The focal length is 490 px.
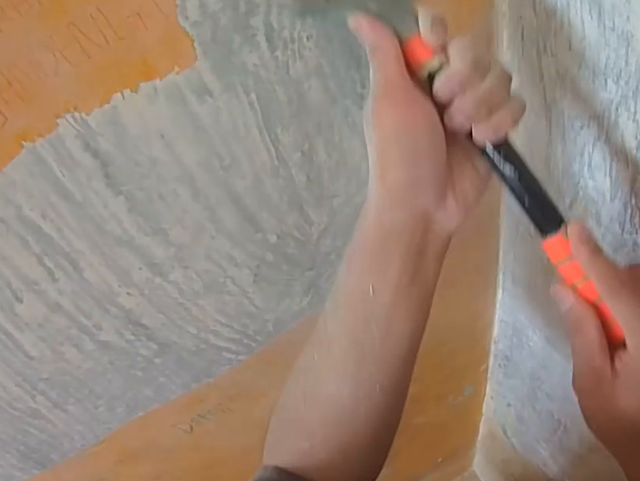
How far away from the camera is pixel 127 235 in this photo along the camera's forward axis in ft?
1.078

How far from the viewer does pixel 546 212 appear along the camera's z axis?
0.256 m

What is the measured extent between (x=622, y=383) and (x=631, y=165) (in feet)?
0.518

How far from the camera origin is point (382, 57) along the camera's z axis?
24.8 cm

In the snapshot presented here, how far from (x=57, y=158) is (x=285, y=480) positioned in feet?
0.876

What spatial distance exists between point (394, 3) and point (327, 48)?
6.6 cm

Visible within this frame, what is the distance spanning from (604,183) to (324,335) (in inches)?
9.44

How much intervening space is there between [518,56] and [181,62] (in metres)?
0.255

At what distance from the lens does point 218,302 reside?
1.363 ft

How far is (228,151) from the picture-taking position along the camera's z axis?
0.325 metres

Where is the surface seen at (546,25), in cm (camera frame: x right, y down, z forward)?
(15.9, -15.5, 29.8)

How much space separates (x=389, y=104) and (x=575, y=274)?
141 mm

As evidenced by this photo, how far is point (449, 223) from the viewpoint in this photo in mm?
278

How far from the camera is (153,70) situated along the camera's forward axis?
264 millimetres

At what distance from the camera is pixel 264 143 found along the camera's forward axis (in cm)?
33.4

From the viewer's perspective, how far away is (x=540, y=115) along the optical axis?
0.364m

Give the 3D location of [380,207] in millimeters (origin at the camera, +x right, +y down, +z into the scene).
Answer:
(33, -18, 266)

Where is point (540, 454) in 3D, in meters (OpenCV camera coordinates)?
(0.422, 0.415, 0.814)
